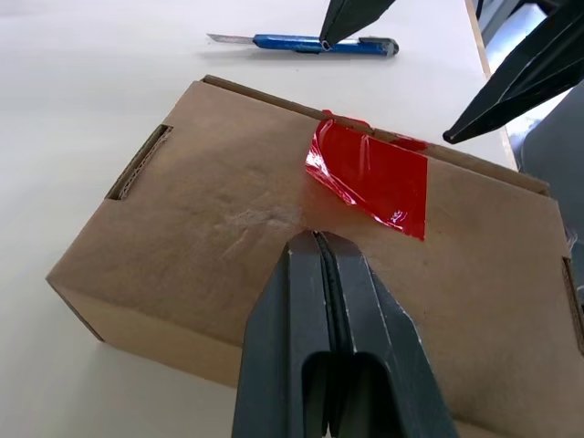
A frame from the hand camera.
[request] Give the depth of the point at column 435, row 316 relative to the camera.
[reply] 98 millimeters from the camera.
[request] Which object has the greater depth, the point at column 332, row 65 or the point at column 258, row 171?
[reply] The point at column 332, row 65 is the farther one.
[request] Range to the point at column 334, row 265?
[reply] Somewhere near 71 millimeters.
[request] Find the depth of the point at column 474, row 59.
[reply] Close to 290 millimeters.
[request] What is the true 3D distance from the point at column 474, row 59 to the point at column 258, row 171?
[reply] Roughly 264 millimeters in a straight line.
